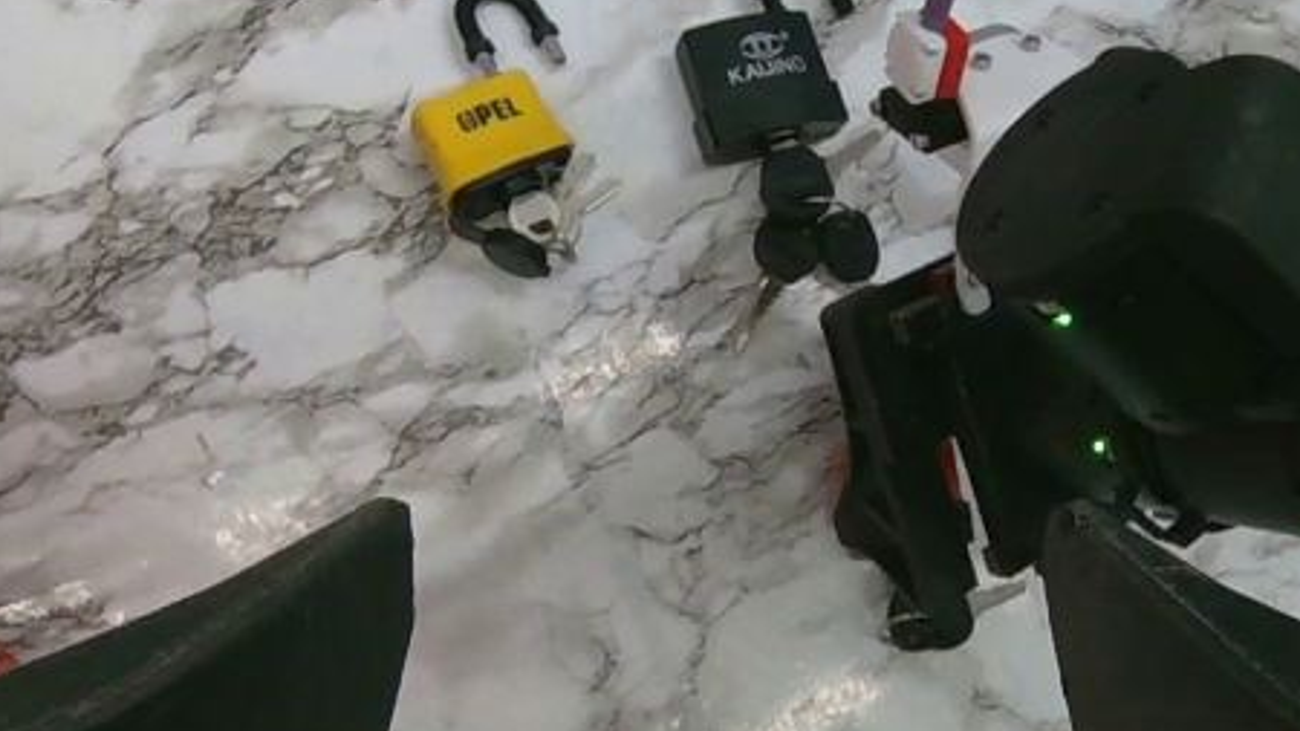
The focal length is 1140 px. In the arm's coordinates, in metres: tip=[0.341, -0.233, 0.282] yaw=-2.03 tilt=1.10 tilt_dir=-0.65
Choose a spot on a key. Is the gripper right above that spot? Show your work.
Key: pixel (787, 252)
Where the gripper would land: (509, 583)
Offset right in the picture ≈ 0.100 m
Offset up in the picture ≈ 0.127 m
Picture right, in the arm's axes = (cos(yaw), sin(yaw)) = (cos(-2.03), sin(-2.03)) = (-0.443, -0.896)
Picture up, in the arm's axes = (-sin(yaw), cos(yaw)) = (0.896, -0.443)
Move = offset right * picture right + offset up * picture up = 0.100 * (-0.443, -0.896) + 0.127 * (0.896, -0.443) = (0.069, -0.146) m
Goal = tip + move = (0.341, -0.233) + (0.069, -0.146) = (0.410, -0.379) m
Length of the move = sqrt(0.069^2 + (-0.146)^2) = 0.161 m
Lined up (within 0.02 m)? 0.161 >= 0.02, so no
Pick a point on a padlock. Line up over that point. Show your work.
Padlock: pixel (755, 73)
Where the gripper would land: (509, 583)
Offset right in the picture ≈ 0.080 m
Offset up in the picture ≈ 0.187 m
Picture right, in the arm's axes = (cos(yaw), sin(yaw)) = (cos(-2.03), sin(-2.03)) = (-0.443, -0.896)
Picture up, in the arm's axes = (-sin(yaw), cos(yaw)) = (0.896, -0.443)
Move = offset right * picture right + offset up * picture up = 0.080 * (-0.443, -0.896) + 0.187 * (0.896, -0.443) = (0.132, -0.155) m
Goal = tip + move = (0.341, -0.233) + (0.132, -0.155) = (0.473, -0.388) m
Length of the move = sqrt(0.132^2 + (-0.155)^2) = 0.204 m
Lined up before the move (within 0.02 m)? 0.204 >= 0.02, so no
